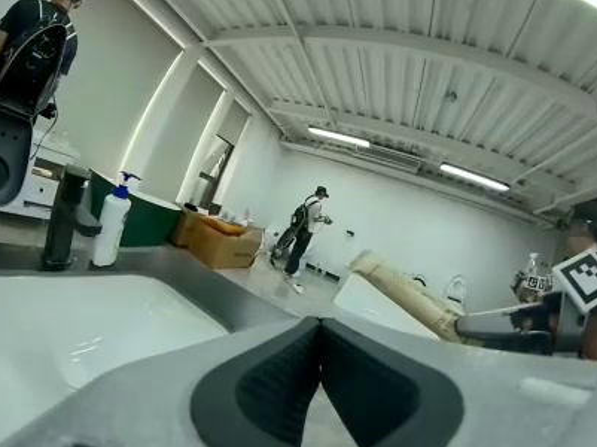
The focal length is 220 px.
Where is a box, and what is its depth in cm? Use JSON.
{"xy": [221, 251], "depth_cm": 268.8}
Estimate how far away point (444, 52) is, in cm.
162.1
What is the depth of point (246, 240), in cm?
301.7
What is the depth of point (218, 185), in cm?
426.4
